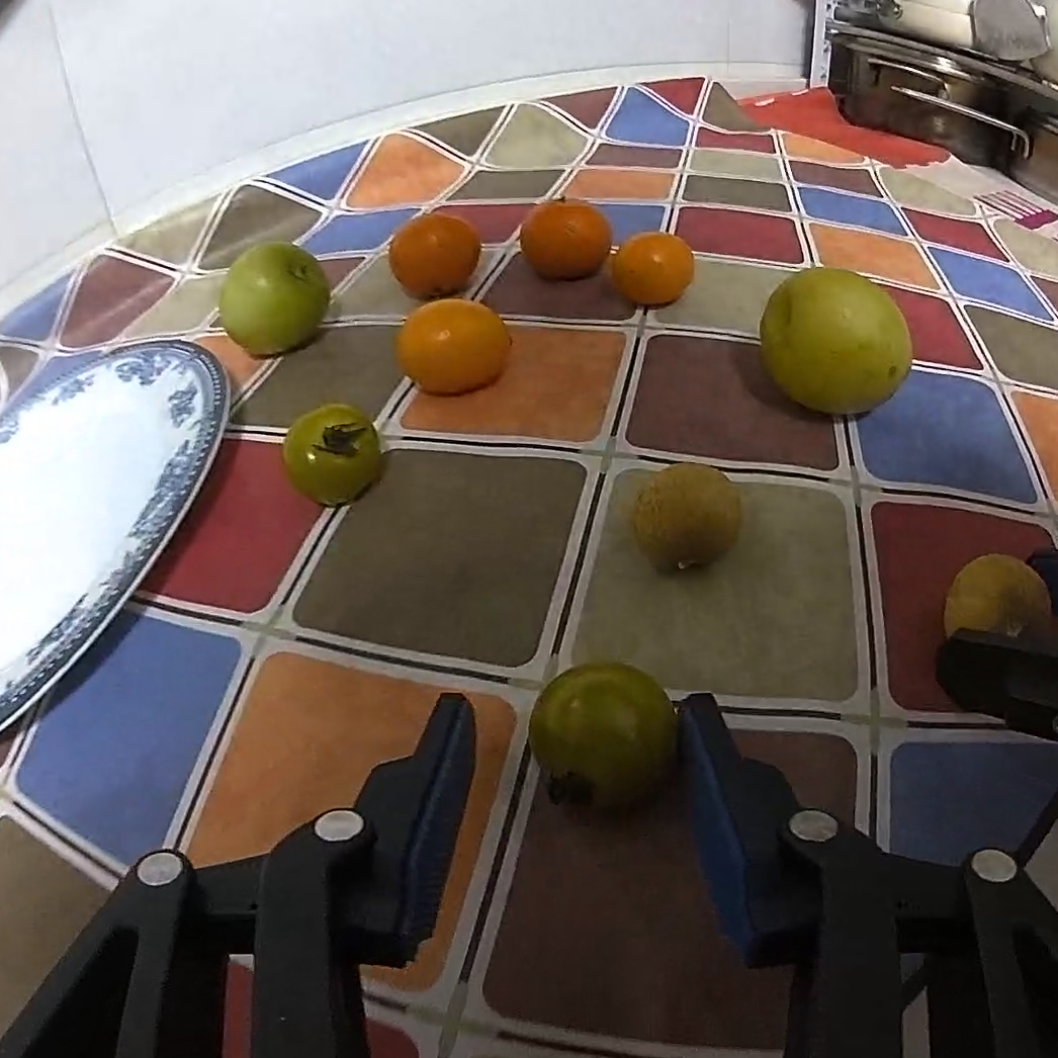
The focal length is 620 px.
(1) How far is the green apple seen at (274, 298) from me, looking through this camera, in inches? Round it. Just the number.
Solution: 8
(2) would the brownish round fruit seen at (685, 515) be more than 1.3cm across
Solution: Yes.
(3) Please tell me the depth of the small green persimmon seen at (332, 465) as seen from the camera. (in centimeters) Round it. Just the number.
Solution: 16
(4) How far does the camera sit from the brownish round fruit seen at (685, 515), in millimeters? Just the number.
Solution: 145
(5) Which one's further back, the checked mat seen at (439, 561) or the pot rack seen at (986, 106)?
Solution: pot rack
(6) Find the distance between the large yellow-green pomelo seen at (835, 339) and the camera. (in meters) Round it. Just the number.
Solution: 0.17
